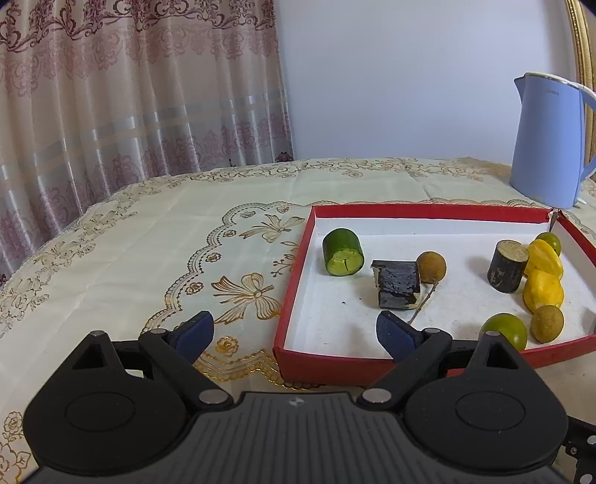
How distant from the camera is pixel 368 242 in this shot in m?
0.280

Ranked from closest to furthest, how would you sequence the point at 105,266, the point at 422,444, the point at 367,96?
1. the point at 422,444
2. the point at 105,266
3. the point at 367,96

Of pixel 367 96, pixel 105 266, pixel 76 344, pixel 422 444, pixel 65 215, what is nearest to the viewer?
pixel 422 444

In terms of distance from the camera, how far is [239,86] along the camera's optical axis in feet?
3.334

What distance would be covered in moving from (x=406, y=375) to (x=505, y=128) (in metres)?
1.212

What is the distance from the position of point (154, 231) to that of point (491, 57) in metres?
1.208

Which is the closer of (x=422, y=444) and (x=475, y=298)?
(x=422, y=444)

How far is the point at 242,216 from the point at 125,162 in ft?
1.991

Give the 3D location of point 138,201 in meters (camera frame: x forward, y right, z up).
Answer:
(0.489, -0.317, 0.091)

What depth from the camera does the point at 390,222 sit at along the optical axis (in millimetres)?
284

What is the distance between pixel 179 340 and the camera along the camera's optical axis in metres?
0.102

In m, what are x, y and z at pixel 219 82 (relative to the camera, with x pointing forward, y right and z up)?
(0.912, -0.296, 0.637)

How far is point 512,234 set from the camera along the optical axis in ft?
0.845

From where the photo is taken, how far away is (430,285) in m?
0.213

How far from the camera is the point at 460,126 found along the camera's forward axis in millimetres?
906

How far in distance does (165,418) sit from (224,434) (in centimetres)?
1.4

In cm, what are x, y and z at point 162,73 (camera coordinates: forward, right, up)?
(71.8, -44.6, 58.1)

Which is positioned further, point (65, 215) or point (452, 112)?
point (452, 112)

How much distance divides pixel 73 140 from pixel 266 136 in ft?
2.800

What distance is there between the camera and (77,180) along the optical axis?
57.5 cm

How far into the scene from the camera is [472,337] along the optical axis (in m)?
0.162

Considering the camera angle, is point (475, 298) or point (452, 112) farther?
point (452, 112)

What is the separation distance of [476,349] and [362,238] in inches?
8.60
